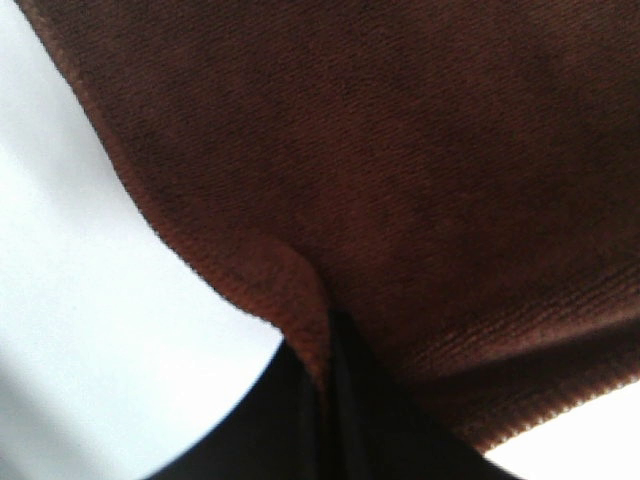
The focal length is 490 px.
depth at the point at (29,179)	6.3 inches.
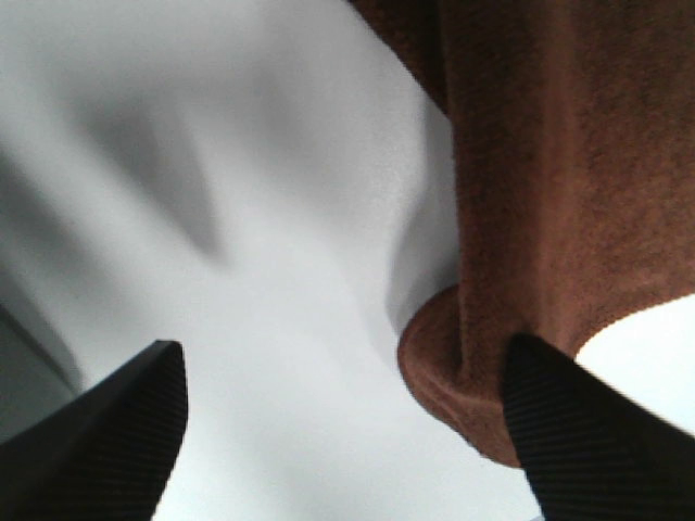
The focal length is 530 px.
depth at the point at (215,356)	7.1 inches.
